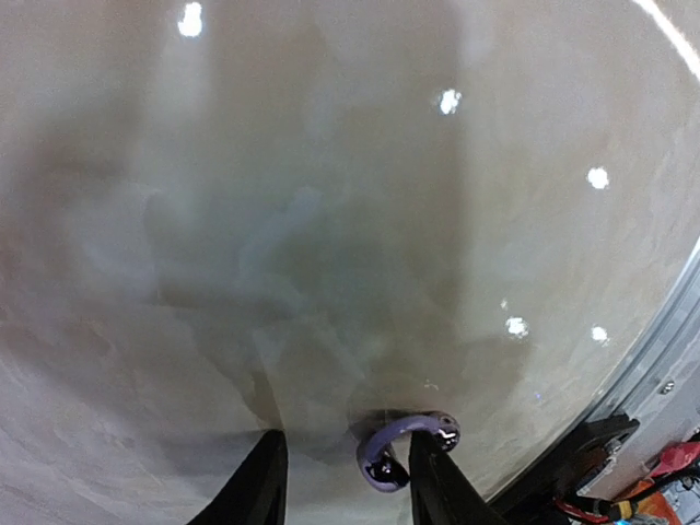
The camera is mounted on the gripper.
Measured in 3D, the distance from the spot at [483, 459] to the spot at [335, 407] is 8.5 cm.
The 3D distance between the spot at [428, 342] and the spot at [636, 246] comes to 6.8 cm.
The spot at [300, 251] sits 6.4 cm from the camera.
